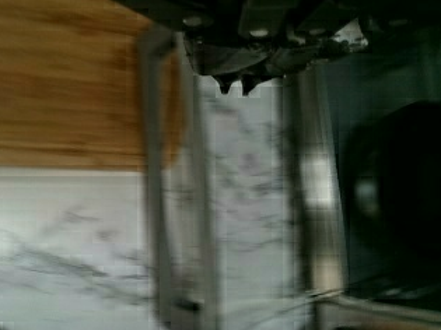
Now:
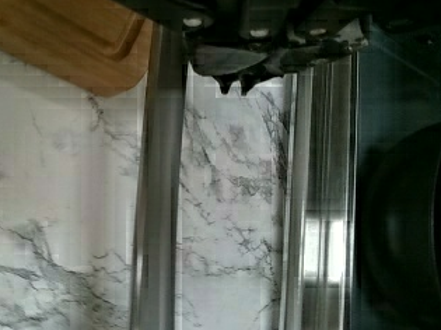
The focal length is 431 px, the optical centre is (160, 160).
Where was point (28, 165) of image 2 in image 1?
[128, 218]
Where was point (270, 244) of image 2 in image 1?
[285, 219]
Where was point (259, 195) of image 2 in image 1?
[273, 191]
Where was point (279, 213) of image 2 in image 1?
[290, 197]
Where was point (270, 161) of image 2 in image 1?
[279, 167]
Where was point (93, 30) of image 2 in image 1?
[144, 140]
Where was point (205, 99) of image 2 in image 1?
[222, 145]
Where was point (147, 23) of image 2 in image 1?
[173, 122]
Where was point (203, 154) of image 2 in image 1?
[228, 179]
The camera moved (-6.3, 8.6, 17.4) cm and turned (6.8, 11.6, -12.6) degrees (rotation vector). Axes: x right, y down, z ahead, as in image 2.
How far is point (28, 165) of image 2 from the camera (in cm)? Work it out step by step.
Match in image 1: (128, 218)
Lens distortion: small
Without the rotation = (128, 218) rotated by (-6.8, -11.6, 12.6) degrees = (18, 255)
Parallax in y = 255 - 165 = 90 px
Pixels from centre = 255 - 160 = 95 px
Depth = (focal length * move down - pixels from centre * move ahead) / parallax = (431 * 8.6 - 95 * 17.4) / 90 = (3706.6 - 1653) / 90 = 2053.6 / 90 = 22.8 cm
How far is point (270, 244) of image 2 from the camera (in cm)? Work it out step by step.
Match in image 1: (285, 219)
Lens distortion: small
Without the rotation = (285, 219) rotated by (-6.8, -11.6, 12.6) degrees = (176, 285)
Parallax in x = 176 - 270 = -94 px
Pixels from centre = 176 - 160 = 16 px
Depth = (focal length * move right - pixels from centre * move ahead) / parallax = (431 * (-6.3) - 16 * 17.4) / (-94) = (-2715.3 - 278.4) / (-94) = -2993.7 / (-94) = 31.8 cm
